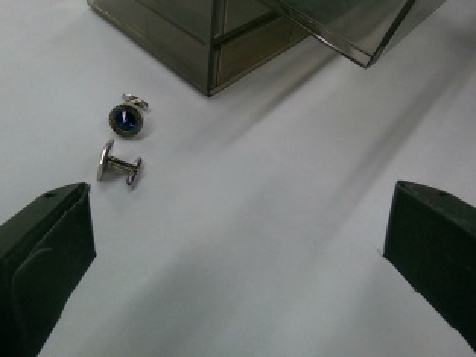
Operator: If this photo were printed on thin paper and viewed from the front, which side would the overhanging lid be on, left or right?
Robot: right
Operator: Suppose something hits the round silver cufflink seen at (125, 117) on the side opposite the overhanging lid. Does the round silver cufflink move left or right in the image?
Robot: right
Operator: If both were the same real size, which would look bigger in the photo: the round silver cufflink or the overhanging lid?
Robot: the overhanging lid
